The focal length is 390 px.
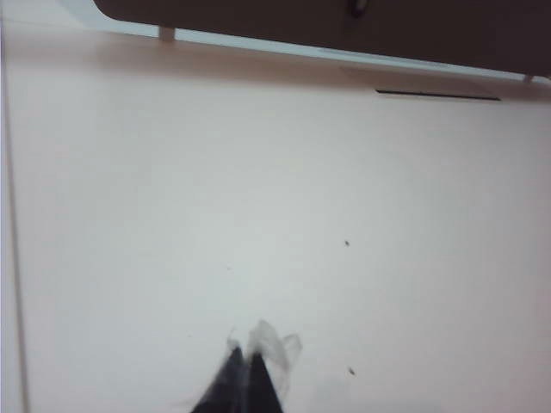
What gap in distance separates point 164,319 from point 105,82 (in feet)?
1.010

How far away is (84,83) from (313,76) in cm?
34.8

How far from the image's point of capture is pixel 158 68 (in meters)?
0.491

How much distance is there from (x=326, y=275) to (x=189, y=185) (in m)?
0.138

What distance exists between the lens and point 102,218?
0.276m

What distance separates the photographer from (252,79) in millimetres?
552

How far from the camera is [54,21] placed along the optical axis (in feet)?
1.679

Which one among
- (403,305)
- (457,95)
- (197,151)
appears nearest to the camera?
(403,305)

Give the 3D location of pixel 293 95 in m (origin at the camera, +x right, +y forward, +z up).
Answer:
(0.014, 0.547, 0.158)

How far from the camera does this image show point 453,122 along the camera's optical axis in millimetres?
646

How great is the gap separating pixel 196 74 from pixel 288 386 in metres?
0.416

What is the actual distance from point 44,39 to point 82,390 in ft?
1.446

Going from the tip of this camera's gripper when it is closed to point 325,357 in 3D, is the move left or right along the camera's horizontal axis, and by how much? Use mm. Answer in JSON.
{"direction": "right", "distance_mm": 36}

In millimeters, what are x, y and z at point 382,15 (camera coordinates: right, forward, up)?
(181, 712, 348)

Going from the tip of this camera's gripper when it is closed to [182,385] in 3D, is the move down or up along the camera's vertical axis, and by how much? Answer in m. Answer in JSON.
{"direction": "down", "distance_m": 0.055}

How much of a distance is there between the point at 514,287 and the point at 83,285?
34.3cm

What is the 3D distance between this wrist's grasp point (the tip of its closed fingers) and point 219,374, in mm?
132

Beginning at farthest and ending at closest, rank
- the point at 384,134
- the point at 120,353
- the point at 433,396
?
1. the point at 384,134
2. the point at 433,396
3. the point at 120,353

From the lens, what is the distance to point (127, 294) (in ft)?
0.775

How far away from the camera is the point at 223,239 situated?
293 millimetres

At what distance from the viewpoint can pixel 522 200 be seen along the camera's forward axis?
490mm

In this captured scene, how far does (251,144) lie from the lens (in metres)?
0.412

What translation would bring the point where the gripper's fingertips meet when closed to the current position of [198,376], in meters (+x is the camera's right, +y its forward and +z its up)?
(-0.036, 0.116, -0.053)

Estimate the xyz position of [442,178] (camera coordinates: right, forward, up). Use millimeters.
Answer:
(194, 475, 35)

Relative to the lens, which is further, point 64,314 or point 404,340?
point 404,340

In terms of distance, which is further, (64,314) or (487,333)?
(487,333)

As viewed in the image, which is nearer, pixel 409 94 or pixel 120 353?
pixel 120 353
